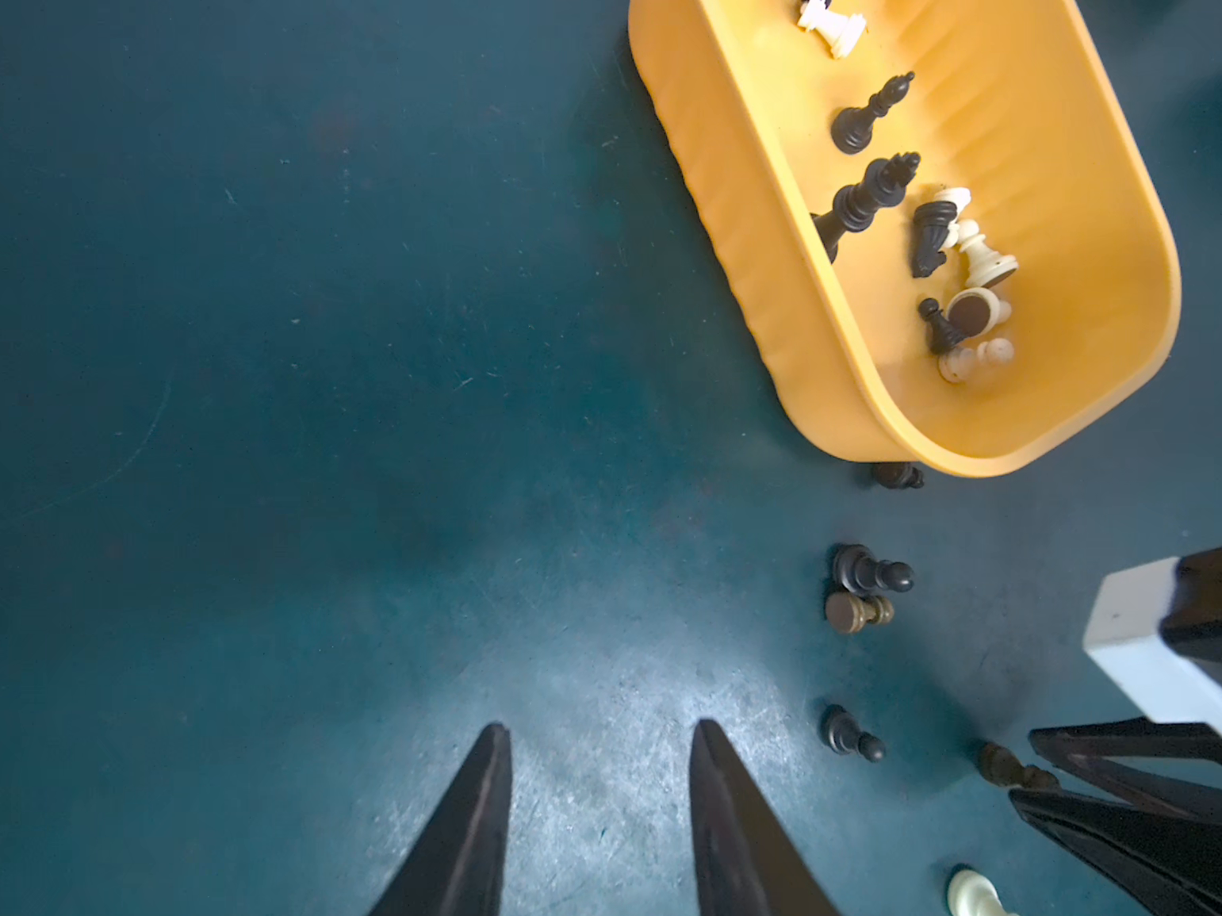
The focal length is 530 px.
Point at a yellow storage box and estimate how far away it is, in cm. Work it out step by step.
Position in the image: (765, 273)
Edges: (727, 276), (1121, 110)
Span in pixels = sqrt((1121 - 727)^2 + (276 - 110)^2) = 428 px
Real span ≈ 16.5 cm
Distance from the camera = focal length * real span / span in pixels = 530 * 16.5 / 428 = 20.4 cm
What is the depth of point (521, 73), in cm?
21.9
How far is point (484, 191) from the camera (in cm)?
20.9
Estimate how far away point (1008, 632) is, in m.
0.249
